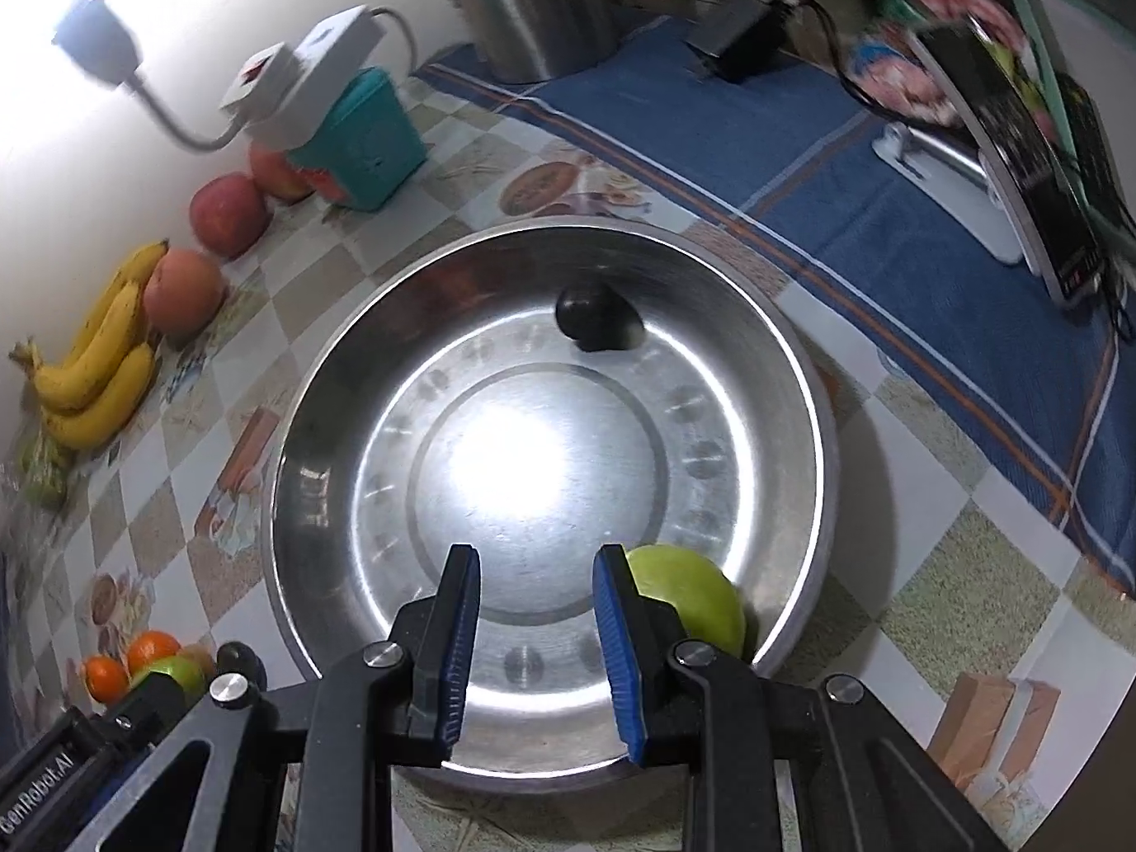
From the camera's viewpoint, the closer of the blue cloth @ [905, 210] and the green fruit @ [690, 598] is the green fruit.
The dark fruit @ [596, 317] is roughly 0.040 m across.
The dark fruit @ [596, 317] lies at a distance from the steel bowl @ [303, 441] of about 0.147 m.
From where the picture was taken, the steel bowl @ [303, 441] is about 0.225 m away.
